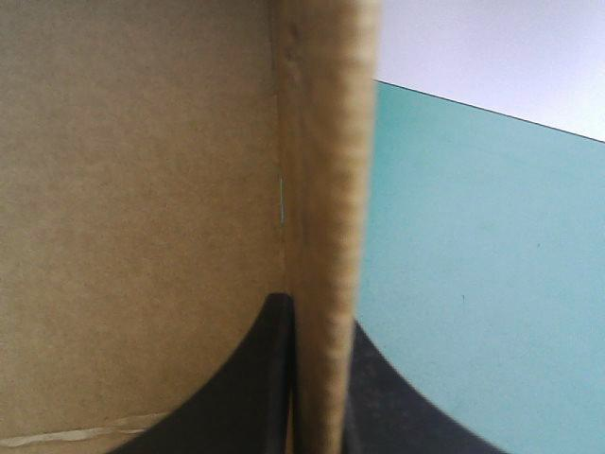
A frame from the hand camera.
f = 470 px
Distance of pixel (415, 207) from the lens?
Options: 467 mm | 124 mm | 300 mm | 193 mm
Answer: 467 mm
Tell me which of pixel (401, 276) and pixel (384, 70) is more distant from the lens.
Options: pixel (401, 276) | pixel (384, 70)
Answer: pixel (384, 70)
Which is farther out, pixel (376, 169) or pixel (548, 293)?
Options: pixel (548, 293) | pixel (376, 169)
Answer: pixel (376, 169)
What's the z-distance of pixel (400, 359) from the camera?
Options: 704 mm | 402 mm
Answer: 402 mm
